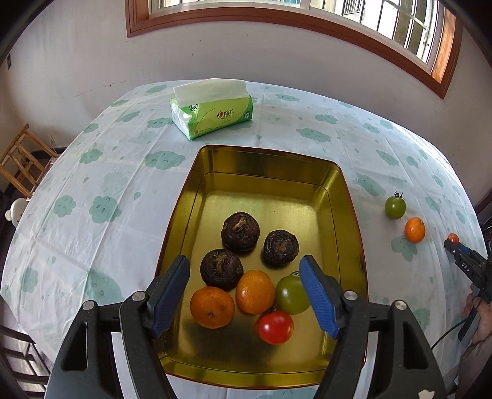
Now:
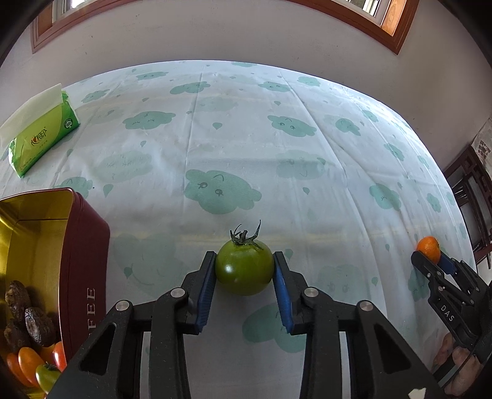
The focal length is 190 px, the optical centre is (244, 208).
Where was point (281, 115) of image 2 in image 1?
[381, 150]
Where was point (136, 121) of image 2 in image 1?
[308, 133]
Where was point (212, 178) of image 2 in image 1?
[366, 179]
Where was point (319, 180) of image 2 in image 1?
[405, 189]
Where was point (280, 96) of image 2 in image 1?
[376, 136]
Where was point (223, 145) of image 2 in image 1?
[364, 163]
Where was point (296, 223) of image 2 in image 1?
hidden
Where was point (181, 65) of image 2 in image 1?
[305, 95]
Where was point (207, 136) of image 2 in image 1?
[355, 156]
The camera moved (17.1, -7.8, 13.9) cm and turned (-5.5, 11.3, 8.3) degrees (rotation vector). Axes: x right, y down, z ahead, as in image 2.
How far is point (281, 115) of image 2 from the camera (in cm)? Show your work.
In image 1: (381, 150)
Lens distortion: too large to triangulate
Depth: about 23.9 cm
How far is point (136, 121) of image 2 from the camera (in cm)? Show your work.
In image 1: (308, 133)
Lens distortion: too large to triangulate
Depth: about 19.5 cm
